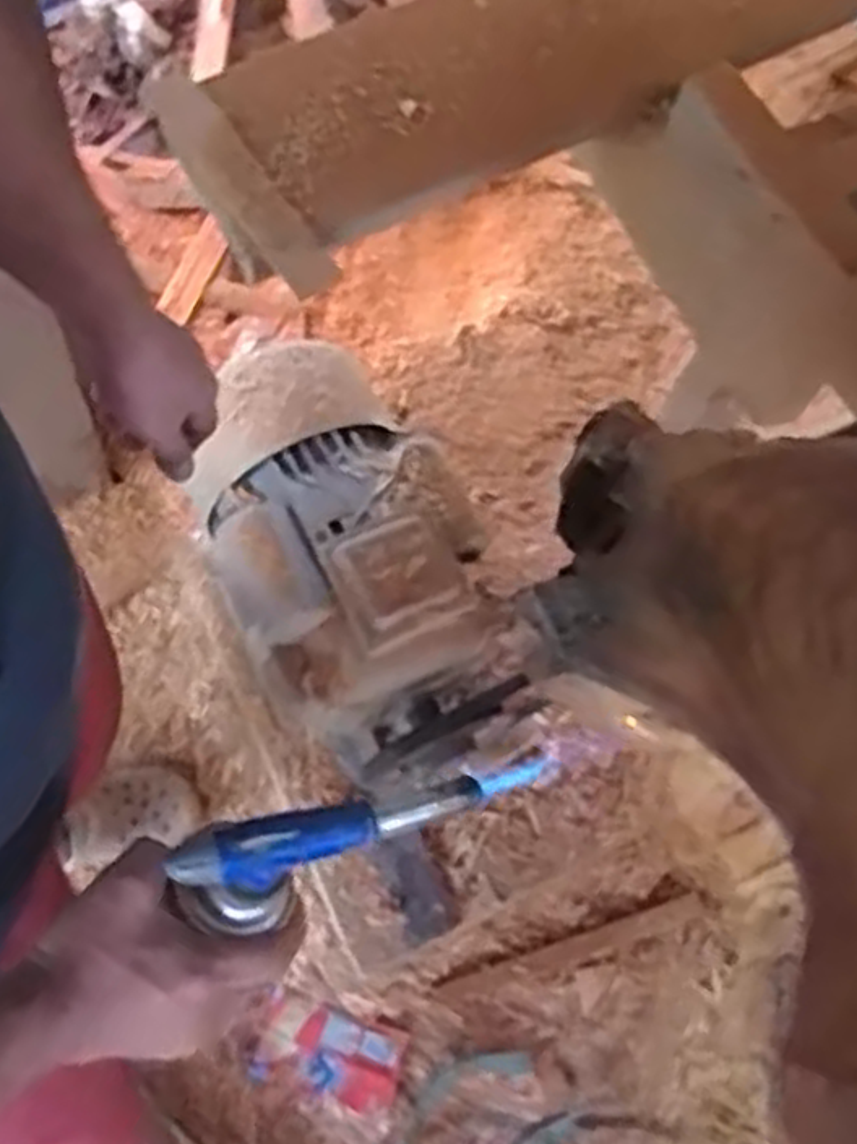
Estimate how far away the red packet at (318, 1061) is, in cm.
130.4
